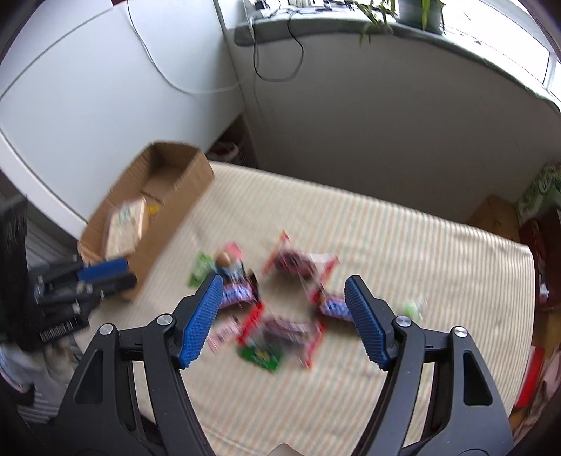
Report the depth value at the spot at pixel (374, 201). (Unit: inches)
11.1 in.
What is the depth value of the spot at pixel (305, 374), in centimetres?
It's about 18.9 cm away.
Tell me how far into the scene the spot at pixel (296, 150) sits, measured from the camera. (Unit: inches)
Roughly 30.7 in from the viewpoint.
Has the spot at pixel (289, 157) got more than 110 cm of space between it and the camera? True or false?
False
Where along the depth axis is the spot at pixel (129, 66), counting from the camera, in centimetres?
It's roughly 27.5 cm from the lens.
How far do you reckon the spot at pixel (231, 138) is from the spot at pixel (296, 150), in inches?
Straight line: 10.2 in.
